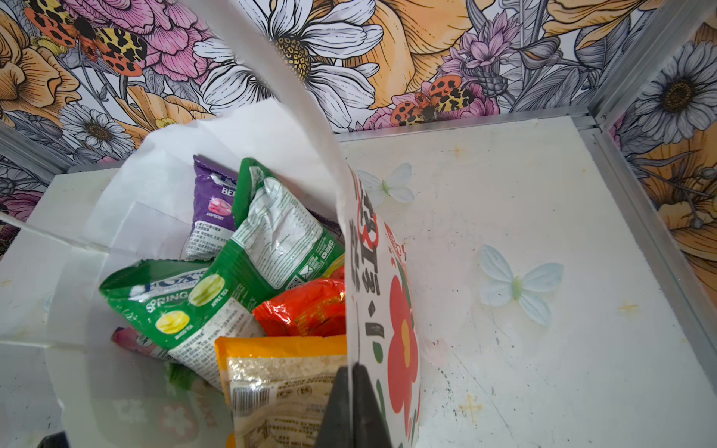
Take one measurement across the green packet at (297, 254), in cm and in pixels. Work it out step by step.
True span ≈ 6.8 cm
Opposite edges: (235, 231), (335, 268)
Apparent span = √((335 - 235)² + (268 - 231)²) = 107 px
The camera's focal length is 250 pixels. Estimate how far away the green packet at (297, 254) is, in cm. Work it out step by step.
Distance from the camera = focal length × true span / apparent span = 250 × 6.8 / 107 = 15.9 cm
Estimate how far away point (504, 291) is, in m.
0.339
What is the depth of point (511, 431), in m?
0.276
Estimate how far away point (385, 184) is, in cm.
44.3
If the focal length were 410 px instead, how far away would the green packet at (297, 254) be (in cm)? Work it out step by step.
Distance from the camera = focal length × true span / apparent span = 410 × 6.8 / 107 = 26.1 cm
